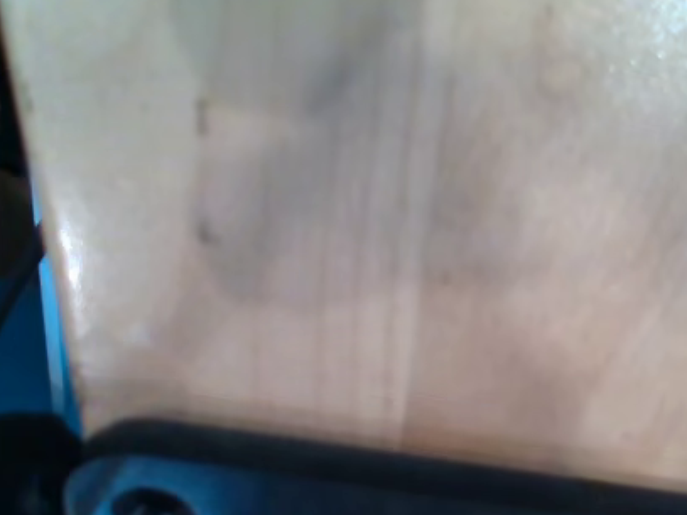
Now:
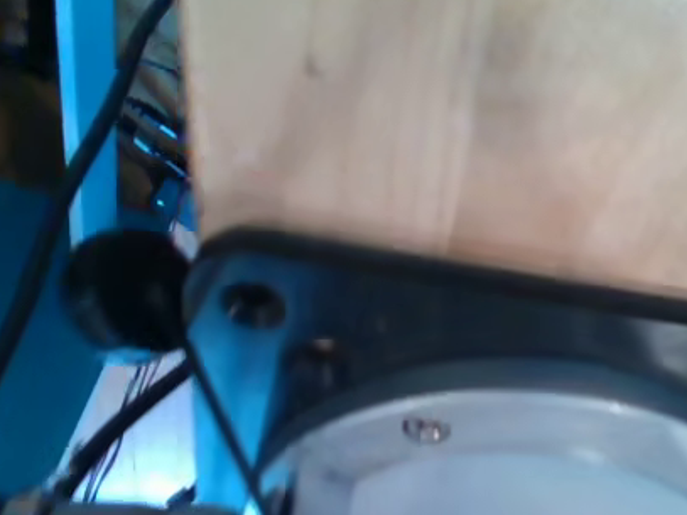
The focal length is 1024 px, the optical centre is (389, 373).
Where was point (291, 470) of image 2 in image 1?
out of view
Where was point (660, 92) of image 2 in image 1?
[666, 254]
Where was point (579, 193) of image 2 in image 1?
[565, 375]
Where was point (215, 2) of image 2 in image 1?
[68, 156]
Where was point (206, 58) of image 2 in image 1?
[65, 224]
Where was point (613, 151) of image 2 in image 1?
[607, 325]
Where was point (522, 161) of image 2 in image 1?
[488, 339]
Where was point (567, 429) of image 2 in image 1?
out of view
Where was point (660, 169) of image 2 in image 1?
[670, 346]
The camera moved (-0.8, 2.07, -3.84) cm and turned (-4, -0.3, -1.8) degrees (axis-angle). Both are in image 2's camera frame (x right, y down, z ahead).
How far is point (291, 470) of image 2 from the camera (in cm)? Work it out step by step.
Same point in image 1: out of view, so can't triangulate
Estimated depth ~ 19.9 cm
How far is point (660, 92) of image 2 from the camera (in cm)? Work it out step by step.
Same point in image 1: (666, 254)
Lens distortion: small
With the camera's turn undone = (666, 254) rotated by (4, 0.3, 1.8) degrees = (679, 190)
Disparity in y = 190 - 92 = 98 px
Pixels from centre = 190 - 373 = -183 px
Depth = (focal length * move down - pixels from centre * move ahead) / disparity = (1024 * 2.07 - (-183) * (-3.84)) / 98 = (2119.68 - 702.72) / 98 = 1416.96 / 98 = 14.5 cm
